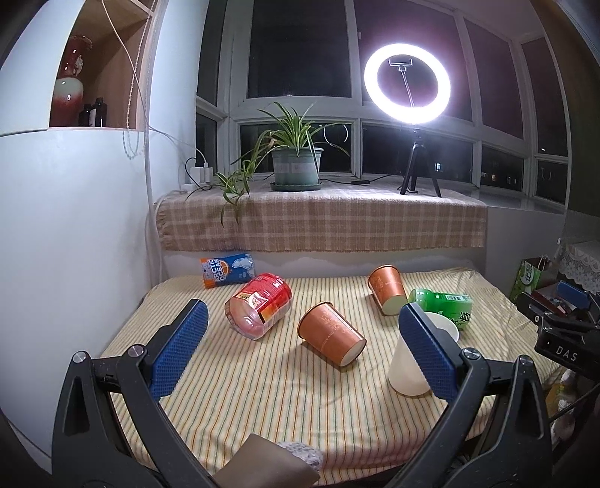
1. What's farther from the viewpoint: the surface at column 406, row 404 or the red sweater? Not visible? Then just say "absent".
absent
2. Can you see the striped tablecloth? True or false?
true
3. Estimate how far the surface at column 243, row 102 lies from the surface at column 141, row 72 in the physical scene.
768 mm
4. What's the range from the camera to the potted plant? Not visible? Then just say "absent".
571 mm
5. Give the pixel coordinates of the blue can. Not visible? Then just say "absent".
column 227, row 270
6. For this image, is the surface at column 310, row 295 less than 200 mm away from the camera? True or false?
false
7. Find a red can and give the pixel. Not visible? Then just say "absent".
column 259, row 306
